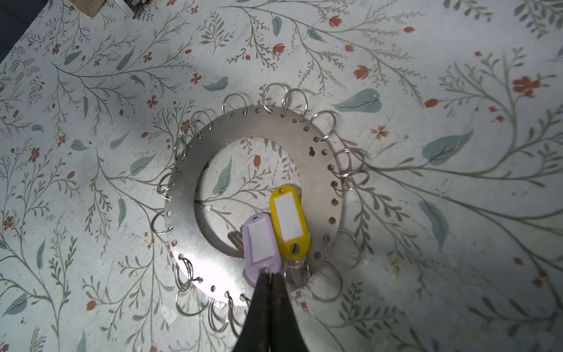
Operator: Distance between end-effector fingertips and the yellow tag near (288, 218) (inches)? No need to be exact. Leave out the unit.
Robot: 2
